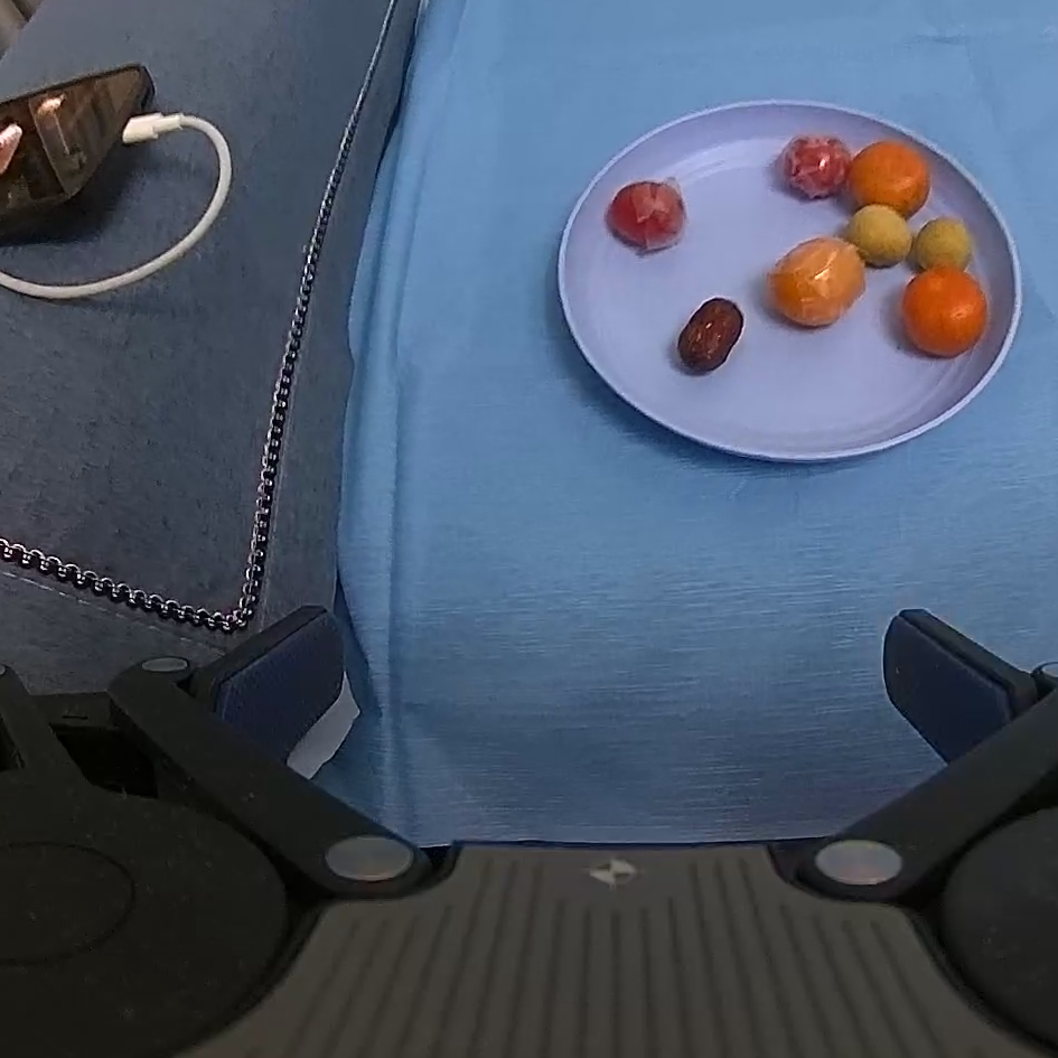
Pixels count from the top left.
Input: In a horizontally flipped copy of this image, which side of the orange fruit at column 945, row 306 would the red fruit at column 646, row 214 be on, left or right?
Output: Right.
Input: To slide the orange fruit at column 945, row 306 toward the centre of the photo, which side of it should you push on, right or left?
Output: Right.
Input: If the plate at column 840, row 391 were set centered on the orange fruit at column 945, row 306, would some of the orange fruit at column 945, row 306 still show around it when seen from above?
Output: No.
Input: If only a small patch of counter is free, is the plate at column 840, row 391 the worse one to put there rather than the red fruit at column 646, row 214?
Output: Yes.
